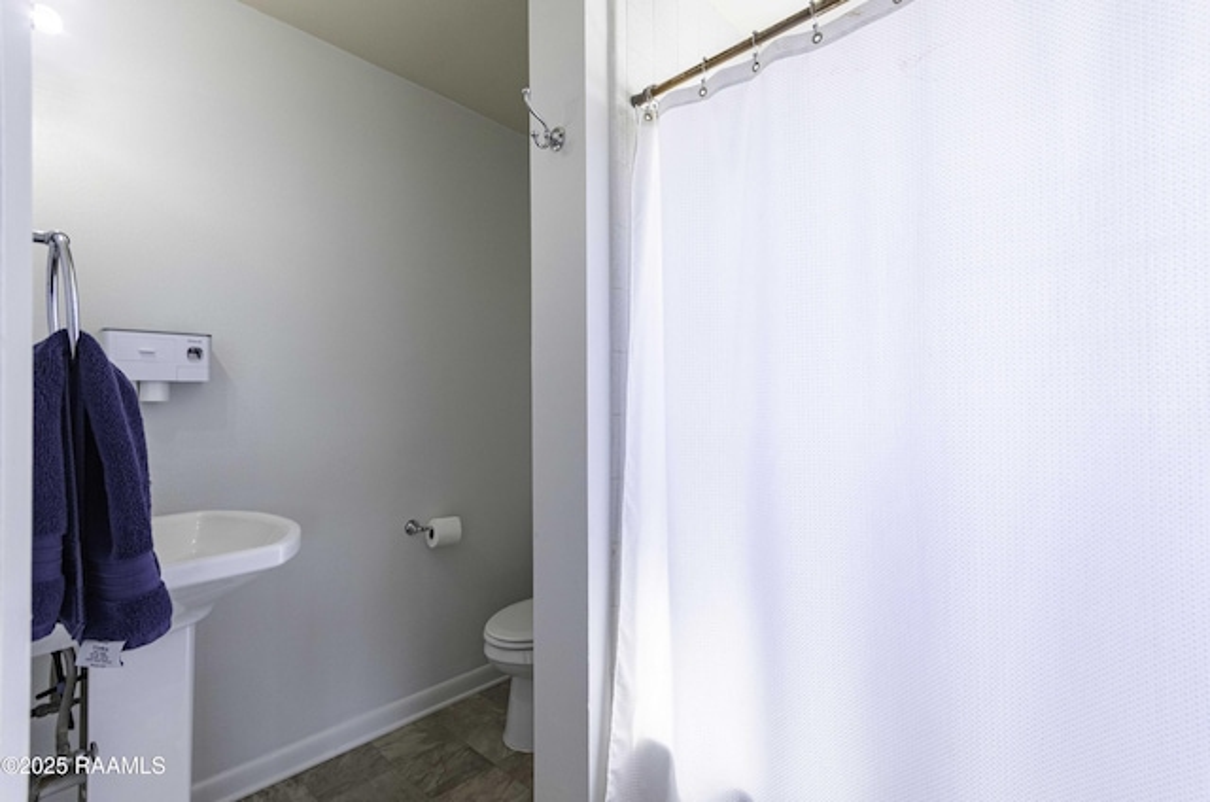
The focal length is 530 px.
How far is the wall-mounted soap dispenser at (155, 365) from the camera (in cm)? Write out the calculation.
Edge pixels: (102, 345), (211, 351)
Actual size: about 31.4 cm
Size in the image = sqrt((211 - 102)^2 + (351 - 345)^2) = 109 px
Depth = focal length * actual size / size in the image = 530 * 31.4 / 109 = 152.7 cm
